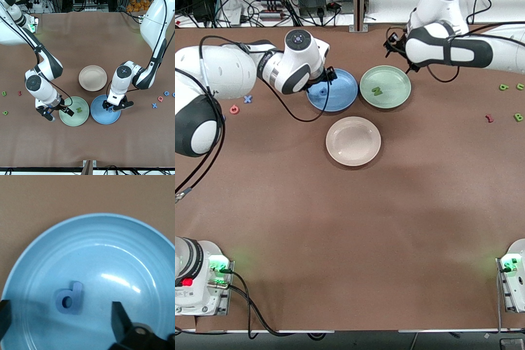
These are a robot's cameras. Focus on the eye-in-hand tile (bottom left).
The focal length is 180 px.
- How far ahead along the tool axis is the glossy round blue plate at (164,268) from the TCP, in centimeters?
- 3.3 centimeters
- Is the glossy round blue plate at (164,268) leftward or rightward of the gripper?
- right
